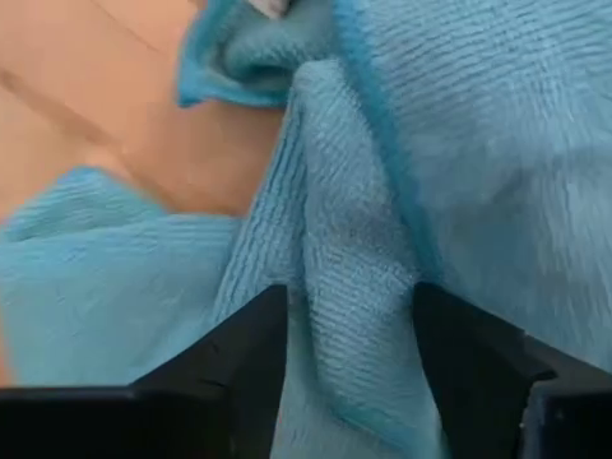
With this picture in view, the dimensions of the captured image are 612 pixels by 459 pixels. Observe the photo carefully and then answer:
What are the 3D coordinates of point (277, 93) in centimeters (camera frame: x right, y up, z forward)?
(-0.8, 3.9, 12.0)

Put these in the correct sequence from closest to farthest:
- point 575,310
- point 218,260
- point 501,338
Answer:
1. point 501,338
2. point 575,310
3. point 218,260

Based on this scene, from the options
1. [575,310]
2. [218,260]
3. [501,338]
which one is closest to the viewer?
[501,338]

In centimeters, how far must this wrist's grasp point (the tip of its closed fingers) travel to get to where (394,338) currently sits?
1.4

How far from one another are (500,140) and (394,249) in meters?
0.035

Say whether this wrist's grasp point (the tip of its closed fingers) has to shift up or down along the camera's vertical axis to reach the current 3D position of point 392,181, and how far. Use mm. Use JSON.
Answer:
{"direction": "up", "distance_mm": 31}

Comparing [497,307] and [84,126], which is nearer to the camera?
[497,307]

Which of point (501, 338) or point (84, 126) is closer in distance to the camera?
point (501, 338)

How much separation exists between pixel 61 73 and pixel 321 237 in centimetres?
9.3

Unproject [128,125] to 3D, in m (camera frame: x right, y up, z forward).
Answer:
(-0.054, 0.032, 0.128)

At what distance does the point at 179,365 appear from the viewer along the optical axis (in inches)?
2.55

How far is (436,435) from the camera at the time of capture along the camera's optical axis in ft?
0.382

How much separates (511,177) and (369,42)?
0.147ft

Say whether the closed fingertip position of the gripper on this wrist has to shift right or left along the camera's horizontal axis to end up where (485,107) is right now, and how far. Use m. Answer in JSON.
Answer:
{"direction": "right", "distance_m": 0.026}

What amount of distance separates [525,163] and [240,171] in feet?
0.258

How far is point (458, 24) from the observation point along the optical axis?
9.0cm

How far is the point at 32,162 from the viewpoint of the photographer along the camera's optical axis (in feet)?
0.434

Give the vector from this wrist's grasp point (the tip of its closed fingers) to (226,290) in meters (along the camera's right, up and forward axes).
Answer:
(-0.035, 0.002, 0.008)

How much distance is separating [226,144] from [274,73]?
0.026 metres

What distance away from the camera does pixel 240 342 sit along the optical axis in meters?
0.073

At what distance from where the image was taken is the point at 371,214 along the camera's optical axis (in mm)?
103

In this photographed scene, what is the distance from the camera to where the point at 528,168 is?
0.306 feet

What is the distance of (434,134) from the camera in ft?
0.313

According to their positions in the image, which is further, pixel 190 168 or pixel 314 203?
pixel 190 168

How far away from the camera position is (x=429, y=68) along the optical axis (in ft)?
0.301

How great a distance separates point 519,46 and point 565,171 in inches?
1.17

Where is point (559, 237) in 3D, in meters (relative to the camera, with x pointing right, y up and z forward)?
(0.059, -0.002, 0.095)
